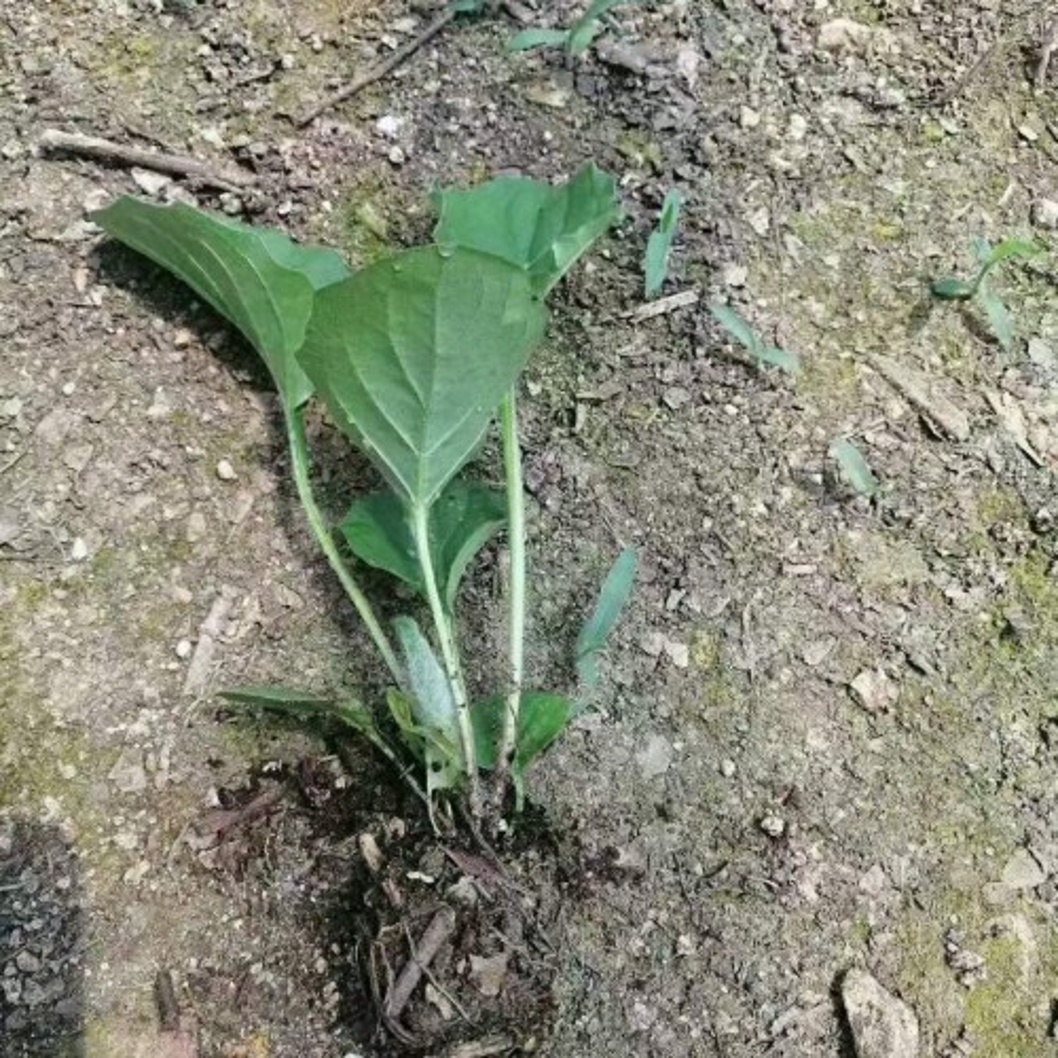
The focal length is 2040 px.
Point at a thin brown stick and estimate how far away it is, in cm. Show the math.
Pixel: (147, 159)
Opposite edges: (41, 136), (254, 183)
Span in pixels = √((254 − 41)² + (183 − 136)²) = 218 px
Physical span ≈ 8.1 cm
Distance = focal length × physical span ÷ span in pixels = 2040 × 8.1 ÷ 218 = 75.8 cm
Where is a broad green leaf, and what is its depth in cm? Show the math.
Pixel: (422, 358)
Opposite edges: (369, 458), (477, 252)
Span in pixels = √((477 − 369)² + (458 − 252)²) = 233 px
Physical span ≈ 7.1 cm
Distance = focal length × physical span ÷ span in pixels = 2040 × 7.1 ÷ 233 = 62.2 cm
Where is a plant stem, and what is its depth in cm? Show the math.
Pixel: (517, 589)
Opposite edges: (500, 809), (513, 390)
Span in pixels = √((513 − 500)² + (809 − 390)²) = 419 px
Physical span ≈ 13.4 cm
Distance = focal length × physical span ÷ span in pixels = 2040 × 13.4 ÷ 419 = 65.2 cm
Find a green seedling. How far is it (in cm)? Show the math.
Pixel: (417, 441)
Opposite edges: (379, 263), (475, 822)
Span in pixels = √((475 − 379)² + (822 − 263)²) = 567 px
Physical span ≈ 18.0 cm
Distance = focal length × physical span ÷ span in pixels = 2040 × 18.0 ÷ 567 = 64.8 cm
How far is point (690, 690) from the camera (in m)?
0.687
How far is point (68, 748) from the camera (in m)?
0.665
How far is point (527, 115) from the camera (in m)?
0.786
